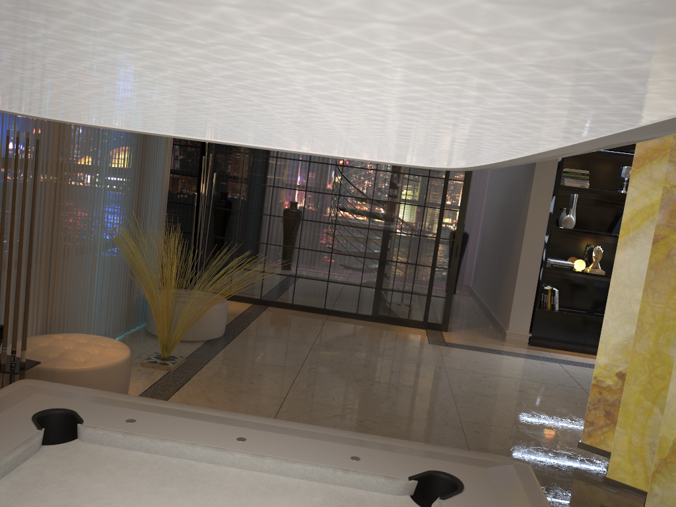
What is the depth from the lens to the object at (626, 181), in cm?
663.6
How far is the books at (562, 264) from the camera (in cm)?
676.2
